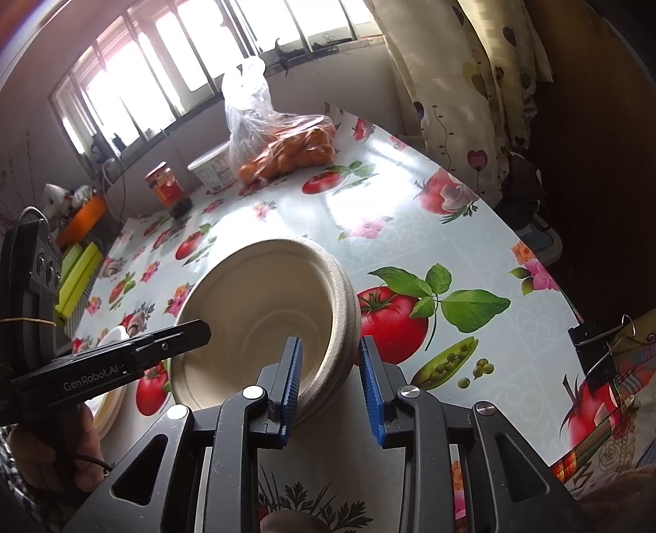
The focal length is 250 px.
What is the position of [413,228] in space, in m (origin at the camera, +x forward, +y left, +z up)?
(0.228, -0.082, 0.048)

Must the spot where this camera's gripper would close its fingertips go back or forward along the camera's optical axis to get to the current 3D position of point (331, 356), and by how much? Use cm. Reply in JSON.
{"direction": "back", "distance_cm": 2.4}

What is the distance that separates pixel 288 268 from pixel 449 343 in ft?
0.394

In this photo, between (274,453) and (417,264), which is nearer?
(274,453)

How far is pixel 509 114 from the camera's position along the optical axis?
0.493m

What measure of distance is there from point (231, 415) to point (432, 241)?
205mm

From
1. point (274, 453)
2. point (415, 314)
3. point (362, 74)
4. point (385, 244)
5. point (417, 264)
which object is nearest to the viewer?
point (274, 453)

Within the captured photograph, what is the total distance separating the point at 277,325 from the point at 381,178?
0.233 meters

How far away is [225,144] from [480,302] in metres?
0.576

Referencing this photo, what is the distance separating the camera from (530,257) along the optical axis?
0.506ft

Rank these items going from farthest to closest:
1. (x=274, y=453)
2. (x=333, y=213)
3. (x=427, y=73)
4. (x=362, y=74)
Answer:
(x=362, y=74) → (x=427, y=73) → (x=333, y=213) → (x=274, y=453)

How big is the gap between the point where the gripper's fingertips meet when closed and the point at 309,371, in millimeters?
33

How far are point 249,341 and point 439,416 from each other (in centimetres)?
14.9

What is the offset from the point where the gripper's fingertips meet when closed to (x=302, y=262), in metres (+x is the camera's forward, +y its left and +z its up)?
(0.034, 0.017, 0.047)

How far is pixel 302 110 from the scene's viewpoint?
57.6cm

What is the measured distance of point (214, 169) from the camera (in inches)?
18.63

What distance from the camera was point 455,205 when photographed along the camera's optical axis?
22.2 cm

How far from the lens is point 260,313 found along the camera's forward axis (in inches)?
7.24

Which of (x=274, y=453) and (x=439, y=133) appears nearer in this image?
(x=274, y=453)

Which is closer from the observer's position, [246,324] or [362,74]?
[246,324]

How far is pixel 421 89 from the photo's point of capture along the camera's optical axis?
1.168 feet

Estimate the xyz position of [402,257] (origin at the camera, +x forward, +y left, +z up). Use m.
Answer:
(0.210, -0.065, 0.018)

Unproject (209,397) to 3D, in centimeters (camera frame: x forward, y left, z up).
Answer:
(13.5, 7.4, -7.5)

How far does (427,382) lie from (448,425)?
0.256ft

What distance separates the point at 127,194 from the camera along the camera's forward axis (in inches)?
24.94

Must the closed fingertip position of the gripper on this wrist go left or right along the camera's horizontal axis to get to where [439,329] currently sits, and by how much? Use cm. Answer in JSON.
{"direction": "right", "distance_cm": 7.5}

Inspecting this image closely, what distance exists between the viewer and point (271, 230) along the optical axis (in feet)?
1.025
